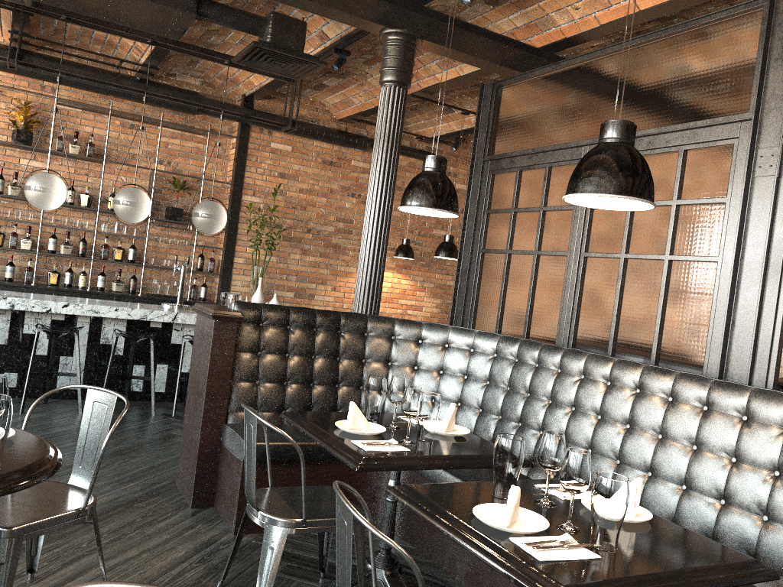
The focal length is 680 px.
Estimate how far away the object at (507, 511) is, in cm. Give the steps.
Edge pixels: (511, 485), (547, 528)
True span ≈ 17.1 cm
Apparent span = √((547 - 511)² + (528 - 485)²) = 56 px
Distance from the camera = focal length × true span / apparent span = 680 × 17.1 / 56 = 207.6 cm
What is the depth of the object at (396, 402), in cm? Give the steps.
Edge pixels: (398, 377), (391, 431)
True span ≈ 25.6 cm
Apparent span = √((398 - 391)² + (431 - 377)²) = 54 px
Distance from the camera = focal length × true span / apparent span = 680 × 25.6 / 54 = 322.4 cm
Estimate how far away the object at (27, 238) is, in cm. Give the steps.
Edge pixels: (28, 225), (28, 250)
True span ≈ 28.1 cm
Apparent span = 250 - 225 = 25 px
Distance from the camera = focal length × true span / apparent span = 680 × 28.1 / 25 = 764.3 cm
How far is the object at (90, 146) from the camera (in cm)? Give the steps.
Edge pixels: (92, 133), (89, 157)
True span ≈ 28.1 cm
Apparent span = √((92 - 89)² + (157 - 133)²) = 24 px
Distance from the camera = focal length × true span / apparent span = 680 × 28.1 / 24 = 796.2 cm
